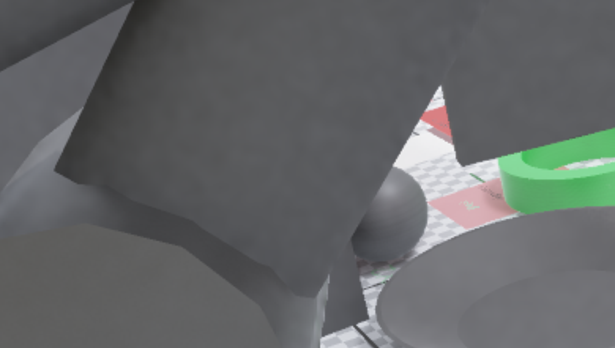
Checking: how far is the plate at pixel (555, 287) from my camera right now? Answer in a sentence. Looking through the camera, the plate at pixel (555, 287) is about 0.744 m away.
What's the range from the camera to the spot at (495, 82)? Answer in a sentence. The z-distance from the camera to the spot at (495, 82) is 0.545 m.
In terms of distance to the camera, which is greater: the spot at (360, 73) or the spot at (530, 197)? Answer in a sentence. Of the spot at (360, 73) and the spot at (530, 197), the one with the larger depth is the spot at (530, 197).
From this vantage point, how far off is the spot at (49, 170)? Answer in a sentence. The photo places the spot at (49, 170) at a depth of 0.312 m.
Quick one: the spot at (301, 2) or the spot at (562, 315), which is farther out from the camera? Answer in a sentence. Given the spot at (562, 315) and the spot at (301, 2), the farther one from the lens is the spot at (562, 315).
